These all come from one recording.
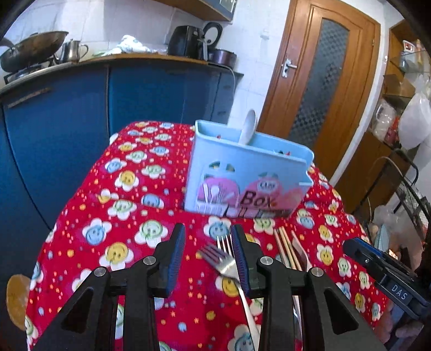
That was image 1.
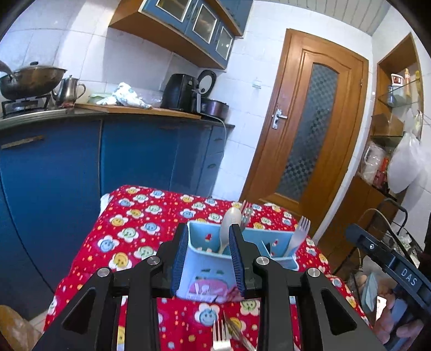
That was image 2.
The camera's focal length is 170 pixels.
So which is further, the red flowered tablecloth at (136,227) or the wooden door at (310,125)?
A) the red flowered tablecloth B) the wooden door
B) the wooden door

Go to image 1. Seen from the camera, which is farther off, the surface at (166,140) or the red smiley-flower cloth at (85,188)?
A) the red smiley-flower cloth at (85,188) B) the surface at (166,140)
B) the surface at (166,140)

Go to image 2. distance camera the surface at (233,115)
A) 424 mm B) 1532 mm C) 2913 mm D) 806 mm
B) 1532 mm

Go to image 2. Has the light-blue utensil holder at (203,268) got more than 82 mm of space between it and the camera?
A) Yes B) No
A) Yes

